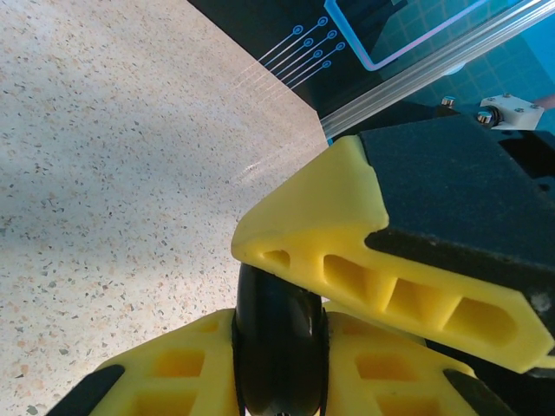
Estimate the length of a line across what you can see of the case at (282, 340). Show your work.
Real span ≈ 2.0 cm
Endpoints: (232, 340), (327, 340)
Span in the image = 327 − 232 = 95 px
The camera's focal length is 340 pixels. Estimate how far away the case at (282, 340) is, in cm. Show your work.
Depth = focal length × real span ÷ span in the image = 340 × 2.0 ÷ 95 = 7.2 cm
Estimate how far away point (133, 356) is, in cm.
6.6
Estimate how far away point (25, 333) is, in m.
0.160
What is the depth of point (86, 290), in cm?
19.2
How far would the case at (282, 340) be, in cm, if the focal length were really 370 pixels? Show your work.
Depth = focal length × real span ÷ span in the image = 370 × 2.0 ÷ 95 = 7.8 cm
